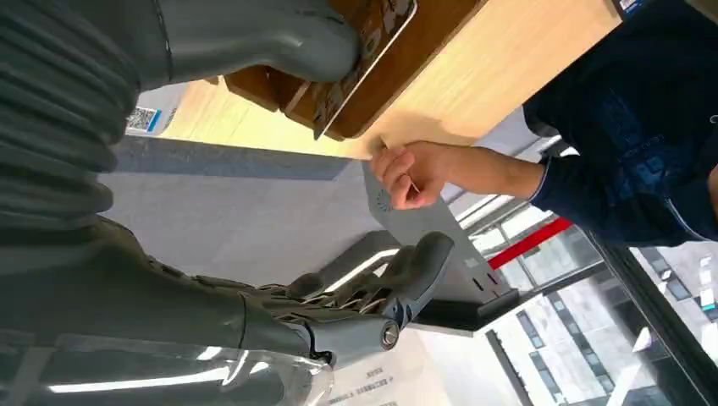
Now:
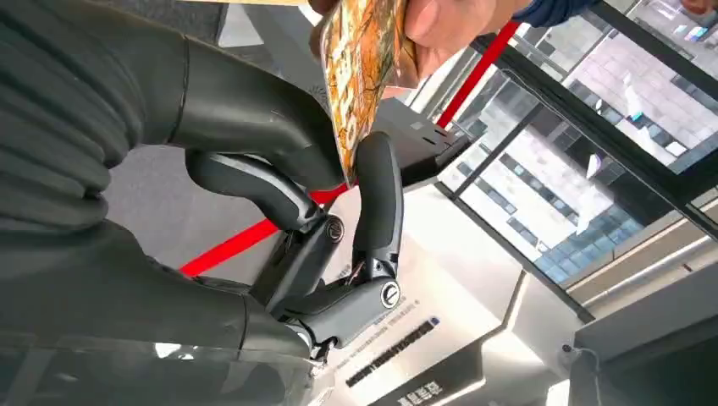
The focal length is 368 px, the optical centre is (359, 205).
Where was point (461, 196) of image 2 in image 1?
hidden
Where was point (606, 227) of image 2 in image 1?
[638, 404]
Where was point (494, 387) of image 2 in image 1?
out of view
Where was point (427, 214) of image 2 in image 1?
hidden
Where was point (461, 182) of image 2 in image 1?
hidden
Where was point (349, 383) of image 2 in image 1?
out of view
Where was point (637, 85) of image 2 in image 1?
[717, 271]
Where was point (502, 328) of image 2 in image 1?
out of view
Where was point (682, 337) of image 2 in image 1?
out of view
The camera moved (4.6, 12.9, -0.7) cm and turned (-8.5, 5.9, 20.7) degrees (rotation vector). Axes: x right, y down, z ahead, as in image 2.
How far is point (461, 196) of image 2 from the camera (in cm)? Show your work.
Match in image 1: hidden, so can't triangulate
Estimated depth ≈ 405.2 cm
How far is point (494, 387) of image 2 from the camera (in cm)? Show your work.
Match in image 1: out of view, so can't triangulate
Estimated depth ≈ 319.3 cm
